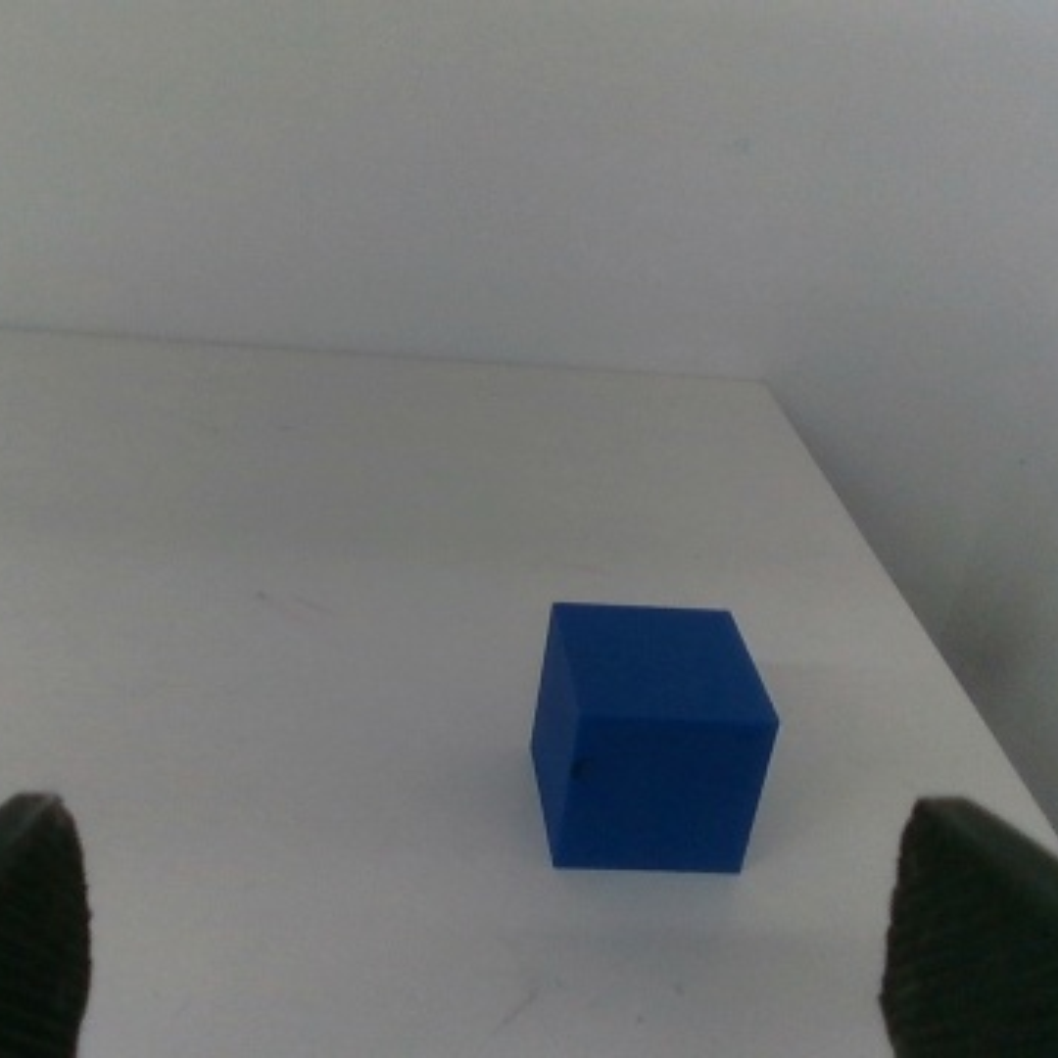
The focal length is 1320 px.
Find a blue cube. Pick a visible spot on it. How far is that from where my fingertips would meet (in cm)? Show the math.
Where the fingertips would meet: pixel (488, 894), depth ≈ 11.9 cm
Blue cube: pixel (653, 733), depth ≈ 32.1 cm
Ahead = object depth - fingertip depth = 32.1 - 11.9 = 20.2 cm
Right of the fingertips ≈ 5.3 cm
Down from the fingertips ≈ 1.6 cm
Distance = √(ahead² + right² + down²) = √(20.2² + 5.3² + 1.6²) = 20.9 cm
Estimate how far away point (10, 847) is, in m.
0.10
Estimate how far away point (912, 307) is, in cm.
63.6
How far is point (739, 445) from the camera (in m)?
0.59
